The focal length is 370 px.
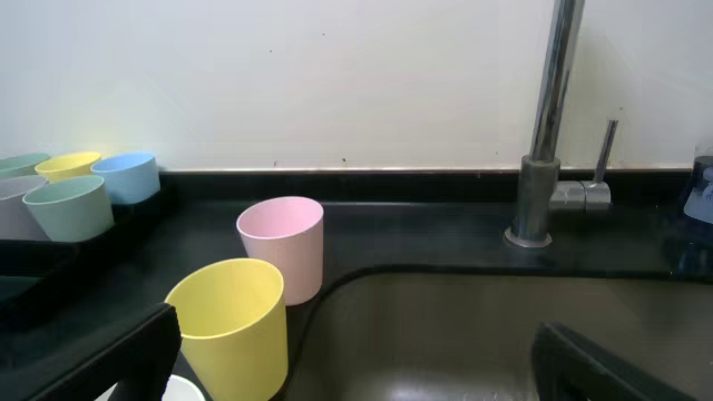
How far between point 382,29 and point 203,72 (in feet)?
0.785

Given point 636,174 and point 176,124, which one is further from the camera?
point 176,124

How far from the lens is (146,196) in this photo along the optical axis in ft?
1.597

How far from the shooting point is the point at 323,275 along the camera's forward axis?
373 millimetres

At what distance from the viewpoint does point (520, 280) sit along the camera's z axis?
1.173ft

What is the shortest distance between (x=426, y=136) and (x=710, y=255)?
0.313 meters

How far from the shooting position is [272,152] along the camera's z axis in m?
0.512

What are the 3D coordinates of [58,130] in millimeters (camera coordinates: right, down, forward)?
(-447, -110, 546)

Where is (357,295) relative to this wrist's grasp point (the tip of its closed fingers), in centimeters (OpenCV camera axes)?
(0.2, 5.8, 27.0)

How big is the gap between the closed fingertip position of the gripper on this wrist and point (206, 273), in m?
0.190

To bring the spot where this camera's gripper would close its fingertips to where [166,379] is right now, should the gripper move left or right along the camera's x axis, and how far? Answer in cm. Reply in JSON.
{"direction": "left", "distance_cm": 4.9}

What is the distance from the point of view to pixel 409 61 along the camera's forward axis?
1.434 ft

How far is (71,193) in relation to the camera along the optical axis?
0.427m

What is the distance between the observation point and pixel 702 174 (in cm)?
38.6

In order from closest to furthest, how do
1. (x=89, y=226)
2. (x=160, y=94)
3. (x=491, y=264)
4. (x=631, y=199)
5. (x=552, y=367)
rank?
1. (x=552, y=367)
2. (x=491, y=264)
3. (x=89, y=226)
4. (x=631, y=199)
5. (x=160, y=94)

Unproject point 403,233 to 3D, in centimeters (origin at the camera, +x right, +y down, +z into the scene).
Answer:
(5.8, 3.5, 43.2)

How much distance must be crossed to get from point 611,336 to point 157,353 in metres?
0.406

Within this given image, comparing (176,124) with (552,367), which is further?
(176,124)

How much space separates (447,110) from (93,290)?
44.8 cm

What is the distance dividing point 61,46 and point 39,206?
9.85 inches

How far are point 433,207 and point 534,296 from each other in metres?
0.167

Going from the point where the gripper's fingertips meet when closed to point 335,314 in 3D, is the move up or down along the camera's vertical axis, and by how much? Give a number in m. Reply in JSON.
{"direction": "down", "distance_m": 0.072}

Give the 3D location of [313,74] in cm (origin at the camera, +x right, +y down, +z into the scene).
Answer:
(-5.2, -16.4, 45.8)

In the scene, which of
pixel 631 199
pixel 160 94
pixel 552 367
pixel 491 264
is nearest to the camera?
pixel 552 367

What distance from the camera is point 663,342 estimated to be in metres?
0.346

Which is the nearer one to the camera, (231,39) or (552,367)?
(552,367)

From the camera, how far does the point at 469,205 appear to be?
0.477 meters
